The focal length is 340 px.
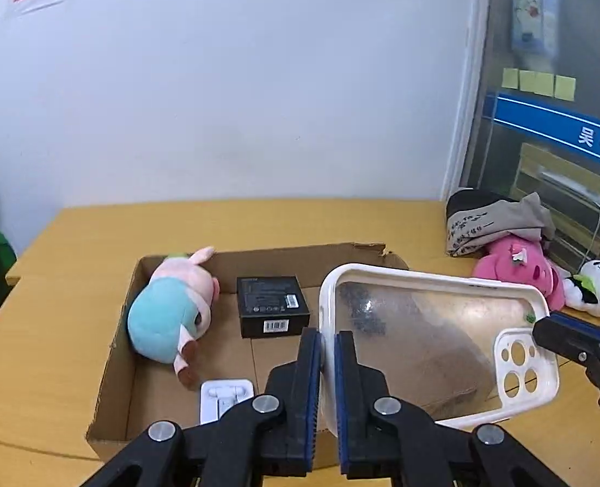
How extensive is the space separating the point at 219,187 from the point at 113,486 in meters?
0.974

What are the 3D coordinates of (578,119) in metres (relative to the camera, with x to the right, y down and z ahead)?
(0.781, -0.362, 0.655)

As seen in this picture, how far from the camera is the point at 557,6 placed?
60.7cm

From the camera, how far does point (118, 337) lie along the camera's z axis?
351 mm

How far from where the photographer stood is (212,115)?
2.854ft

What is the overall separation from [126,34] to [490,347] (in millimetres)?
1021

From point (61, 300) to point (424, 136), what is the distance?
1113 millimetres

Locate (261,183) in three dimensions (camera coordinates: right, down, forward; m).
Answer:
(-0.117, -0.183, 1.000)

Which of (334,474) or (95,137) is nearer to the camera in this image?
(334,474)

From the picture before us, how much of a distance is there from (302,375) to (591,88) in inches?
41.77

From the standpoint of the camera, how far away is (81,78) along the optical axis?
71.7 centimetres

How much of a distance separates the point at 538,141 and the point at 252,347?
1.013 metres

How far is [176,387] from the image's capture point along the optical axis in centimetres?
38.2

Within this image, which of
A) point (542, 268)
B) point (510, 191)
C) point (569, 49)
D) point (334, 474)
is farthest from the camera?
point (510, 191)

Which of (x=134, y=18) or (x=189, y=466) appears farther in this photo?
(x=134, y=18)

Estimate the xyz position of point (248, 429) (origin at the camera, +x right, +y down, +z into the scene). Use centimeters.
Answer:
(-1.3, 4.4, 7.0)

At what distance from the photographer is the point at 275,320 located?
470mm

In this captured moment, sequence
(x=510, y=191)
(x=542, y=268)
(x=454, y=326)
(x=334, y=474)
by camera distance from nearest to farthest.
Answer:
(x=454, y=326), (x=334, y=474), (x=542, y=268), (x=510, y=191)

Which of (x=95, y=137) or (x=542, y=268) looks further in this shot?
(x=95, y=137)

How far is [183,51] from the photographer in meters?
0.765

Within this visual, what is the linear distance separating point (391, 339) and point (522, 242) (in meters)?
0.671

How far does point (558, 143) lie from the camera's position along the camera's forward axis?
74.5 centimetres

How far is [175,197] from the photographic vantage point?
95.7cm
